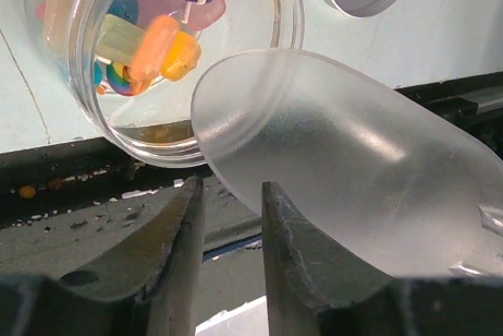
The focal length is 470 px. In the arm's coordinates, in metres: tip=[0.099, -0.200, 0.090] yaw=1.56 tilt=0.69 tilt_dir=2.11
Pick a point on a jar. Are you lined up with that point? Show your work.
Jar: at (143, 121)
Where the gripper would land if lowered vertically: (181, 148)
Error right in the picture ≈ 0.009 m (measured parallel to the ground, though from here the point appears left of the landing spot)
Error up in the picture ≈ -0.016 m (measured parallel to the ground, though from here the point appears above the landing spot)
Picture right, in the arm's axes = (cos(yaw), sin(yaw)) = (cos(1.56), sin(1.56)) = (0.011, 1.000)
Picture up, in the arm's axes = (-sin(yaw), cos(yaw)) = (-1.000, 0.011)
Move = error right × picture right + error up × picture up = 0.009 × (0.011, 1.000) + (-0.016) × (-1.000, 0.011) = (0.016, 0.009) m
Goal = tip + move = (0.099, -0.200) + (0.016, 0.009) = (0.115, -0.191) m
Length of the move = √(0.016² + 0.009²) = 0.018 m
Lined up (within 0.02 m)? 0.018 < 0.02, so yes
